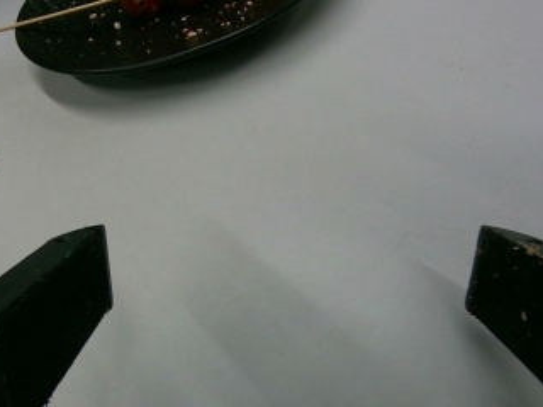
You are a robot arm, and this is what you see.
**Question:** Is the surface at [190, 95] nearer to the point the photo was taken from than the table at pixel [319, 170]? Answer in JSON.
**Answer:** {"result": false}

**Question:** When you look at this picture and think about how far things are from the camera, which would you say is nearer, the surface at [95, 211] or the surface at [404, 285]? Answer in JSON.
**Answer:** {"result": "surface at [404, 285]"}

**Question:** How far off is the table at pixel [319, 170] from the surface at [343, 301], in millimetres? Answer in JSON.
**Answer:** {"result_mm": 51}

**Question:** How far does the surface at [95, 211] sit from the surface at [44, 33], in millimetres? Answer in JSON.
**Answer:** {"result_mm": 136}

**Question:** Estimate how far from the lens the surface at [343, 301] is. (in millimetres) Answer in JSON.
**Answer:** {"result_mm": 111}

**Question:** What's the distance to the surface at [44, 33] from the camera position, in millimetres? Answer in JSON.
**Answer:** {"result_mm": 211}

